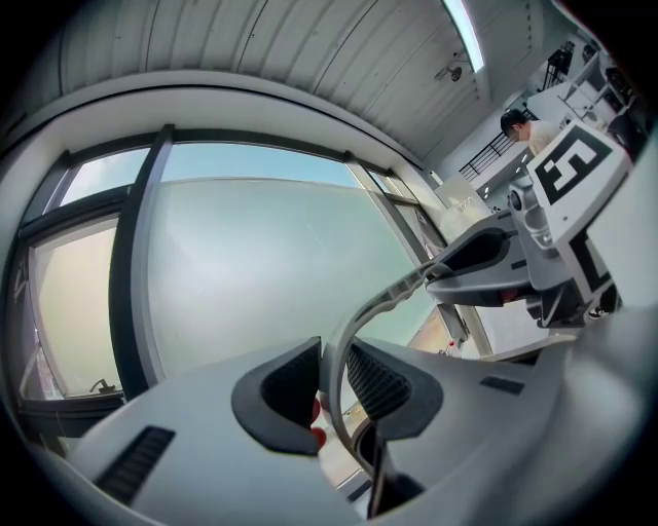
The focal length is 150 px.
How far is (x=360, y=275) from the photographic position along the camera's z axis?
85.1 centimetres

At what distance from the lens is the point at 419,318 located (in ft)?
3.111

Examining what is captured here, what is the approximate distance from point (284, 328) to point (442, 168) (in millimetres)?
3962

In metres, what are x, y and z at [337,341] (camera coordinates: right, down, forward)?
(0.005, 0.047, 0.085)

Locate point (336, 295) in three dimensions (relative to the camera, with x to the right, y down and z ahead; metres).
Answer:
(0.032, 0.158, 0.713)

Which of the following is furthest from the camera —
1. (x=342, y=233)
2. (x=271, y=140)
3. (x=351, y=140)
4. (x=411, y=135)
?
(x=411, y=135)

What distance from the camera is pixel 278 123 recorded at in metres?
0.990

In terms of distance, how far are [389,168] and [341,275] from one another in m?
2.218

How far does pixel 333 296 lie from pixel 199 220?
2.278 feet

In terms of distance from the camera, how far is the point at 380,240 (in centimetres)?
112.8

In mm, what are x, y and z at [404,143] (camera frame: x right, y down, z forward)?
(1246, -1980, 2066)

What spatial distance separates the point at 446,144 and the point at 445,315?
10.799ft

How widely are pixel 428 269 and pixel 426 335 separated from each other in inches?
47.39

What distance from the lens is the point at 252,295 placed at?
21.11 inches

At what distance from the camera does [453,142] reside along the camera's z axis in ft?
6.817

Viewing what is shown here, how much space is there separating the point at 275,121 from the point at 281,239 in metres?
1.086

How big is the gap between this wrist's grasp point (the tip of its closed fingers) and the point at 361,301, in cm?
69.1

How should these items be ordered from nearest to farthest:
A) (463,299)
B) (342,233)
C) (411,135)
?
(463,299) → (342,233) → (411,135)

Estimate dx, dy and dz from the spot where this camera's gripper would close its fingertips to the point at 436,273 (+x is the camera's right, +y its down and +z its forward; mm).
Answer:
(100, -41, 30)

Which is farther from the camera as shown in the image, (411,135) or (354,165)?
(411,135)

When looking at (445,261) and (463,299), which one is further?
(445,261)

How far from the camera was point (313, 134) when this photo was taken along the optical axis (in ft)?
3.971

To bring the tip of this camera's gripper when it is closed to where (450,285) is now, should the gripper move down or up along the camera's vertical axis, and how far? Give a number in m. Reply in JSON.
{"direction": "up", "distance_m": 0.032}

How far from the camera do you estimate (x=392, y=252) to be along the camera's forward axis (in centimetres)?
113.6

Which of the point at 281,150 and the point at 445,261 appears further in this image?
the point at 281,150

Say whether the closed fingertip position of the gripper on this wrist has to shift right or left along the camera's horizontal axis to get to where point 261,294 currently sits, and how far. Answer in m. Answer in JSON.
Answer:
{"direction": "left", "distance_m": 0.267}

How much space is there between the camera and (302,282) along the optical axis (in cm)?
66.4
